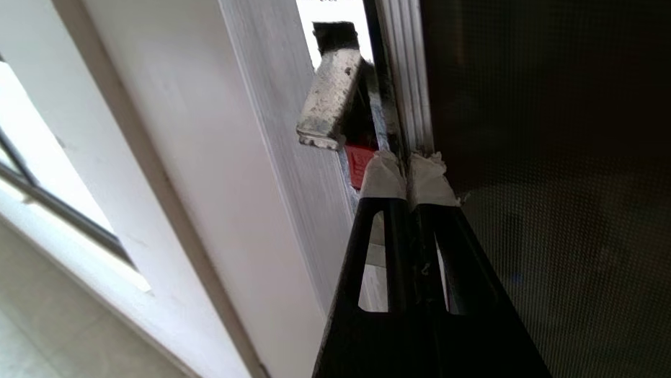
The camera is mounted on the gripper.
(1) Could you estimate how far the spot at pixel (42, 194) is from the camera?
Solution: 81.1 inches
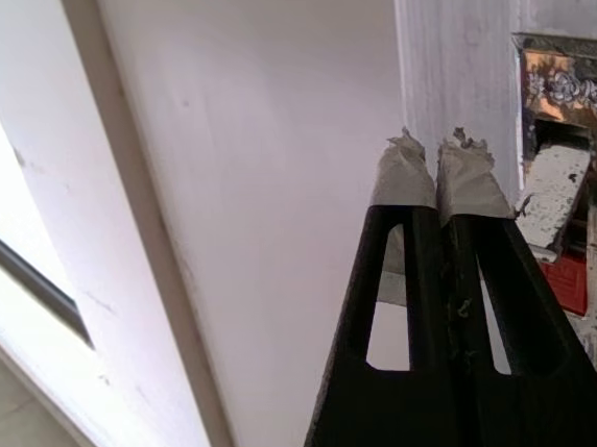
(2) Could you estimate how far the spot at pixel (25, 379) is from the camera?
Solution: 90.9 inches
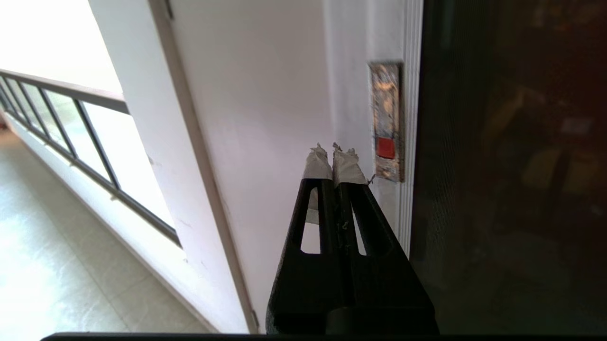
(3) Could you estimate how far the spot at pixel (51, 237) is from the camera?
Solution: 105.4 inches
